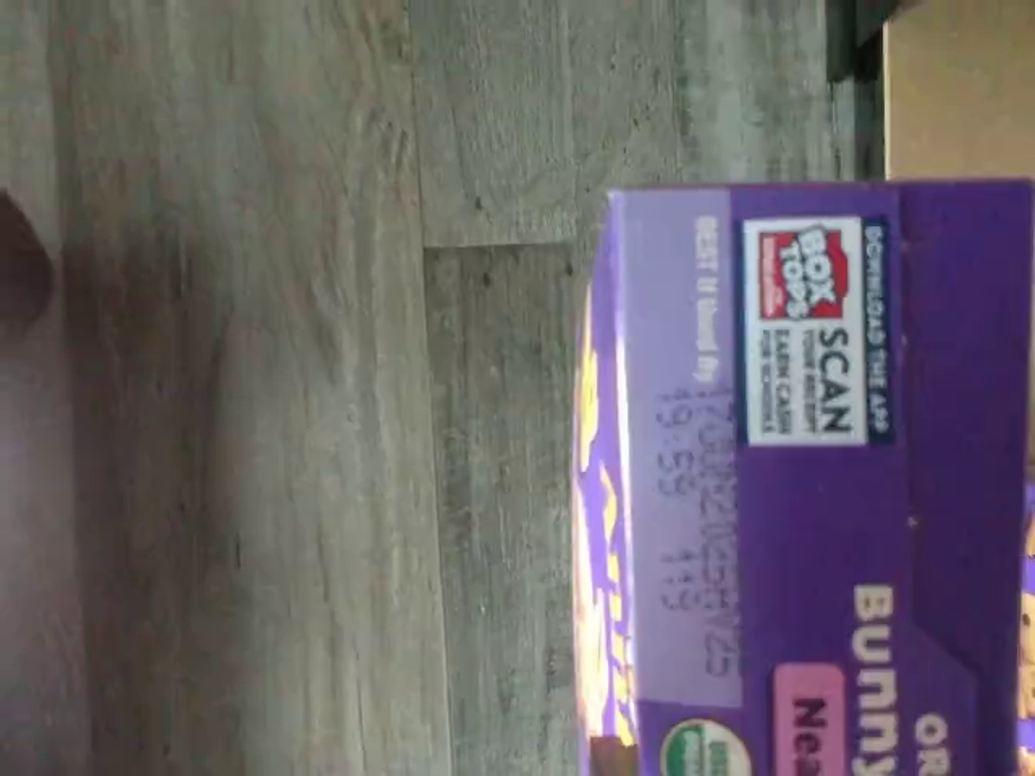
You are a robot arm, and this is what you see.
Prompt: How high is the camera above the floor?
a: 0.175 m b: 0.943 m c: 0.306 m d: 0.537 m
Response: d

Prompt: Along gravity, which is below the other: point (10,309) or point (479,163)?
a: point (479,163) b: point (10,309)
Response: a

